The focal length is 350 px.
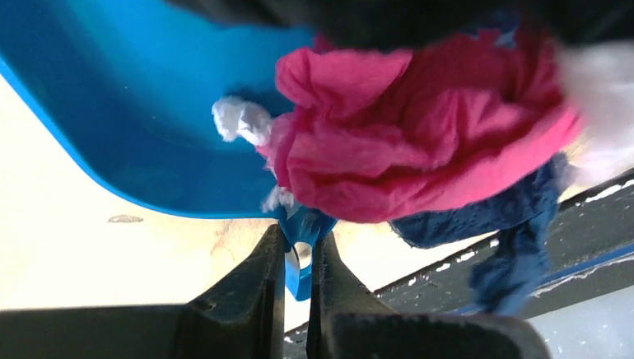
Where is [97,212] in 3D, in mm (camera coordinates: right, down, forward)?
(-87, 13, 140)

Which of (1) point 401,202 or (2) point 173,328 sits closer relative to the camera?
(2) point 173,328

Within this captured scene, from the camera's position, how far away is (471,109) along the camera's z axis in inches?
3.00

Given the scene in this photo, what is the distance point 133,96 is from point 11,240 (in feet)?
0.344

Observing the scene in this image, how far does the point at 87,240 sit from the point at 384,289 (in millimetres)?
155

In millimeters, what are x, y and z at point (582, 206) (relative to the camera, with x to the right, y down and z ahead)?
(117, 12, 154)

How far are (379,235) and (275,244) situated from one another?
0.209 ft

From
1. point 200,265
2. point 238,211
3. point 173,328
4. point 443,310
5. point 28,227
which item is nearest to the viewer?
point 173,328

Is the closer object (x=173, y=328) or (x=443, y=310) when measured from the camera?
(x=173, y=328)

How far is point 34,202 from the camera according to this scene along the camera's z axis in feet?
0.435

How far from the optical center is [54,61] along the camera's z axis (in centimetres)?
7.6

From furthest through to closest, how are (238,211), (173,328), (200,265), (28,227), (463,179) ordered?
(200,265), (28,227), (238,211), (463,179), (173,328)

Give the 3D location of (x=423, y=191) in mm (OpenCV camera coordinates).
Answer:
(24, 3, 80)

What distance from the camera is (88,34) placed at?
0.085 metres

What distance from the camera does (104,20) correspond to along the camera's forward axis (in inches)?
3.33

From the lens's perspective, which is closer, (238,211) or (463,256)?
(238,211)

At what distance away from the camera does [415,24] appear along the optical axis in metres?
0.073

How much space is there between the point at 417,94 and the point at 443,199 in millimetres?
25

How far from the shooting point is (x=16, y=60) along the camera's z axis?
0.068m

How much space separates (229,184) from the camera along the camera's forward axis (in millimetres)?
113

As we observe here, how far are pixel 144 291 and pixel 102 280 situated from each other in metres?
0.022

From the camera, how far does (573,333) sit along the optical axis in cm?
27.7

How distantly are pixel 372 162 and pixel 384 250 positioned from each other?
107 mm
